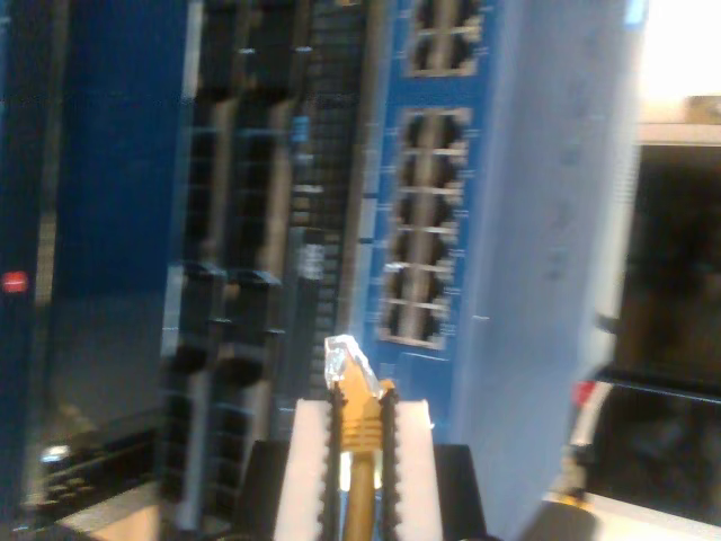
[INFO] nearer item, the point at <6, 387> vs the point at <325, 170>: point at <325, 170>
[INFO] the blue switch at <530, 258> camera range (meters): 0.306
[INFO] the point at <459, 276> distance to camera (meters): 0.248
[INFO] depth to the point at <670, 377> (meters): 0.901
